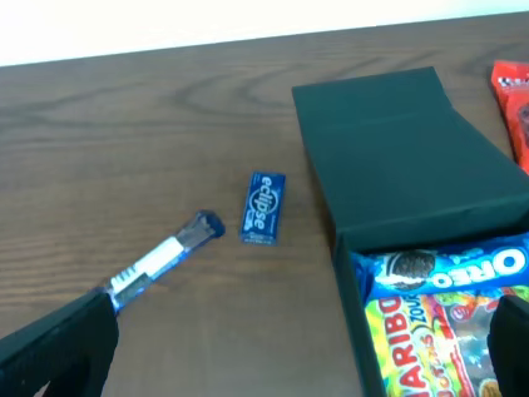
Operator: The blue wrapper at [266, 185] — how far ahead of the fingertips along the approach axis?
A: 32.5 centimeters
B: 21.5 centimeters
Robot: A
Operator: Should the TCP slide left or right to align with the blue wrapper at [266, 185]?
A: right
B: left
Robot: B
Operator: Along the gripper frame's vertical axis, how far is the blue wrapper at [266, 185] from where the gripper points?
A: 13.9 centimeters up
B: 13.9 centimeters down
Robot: B
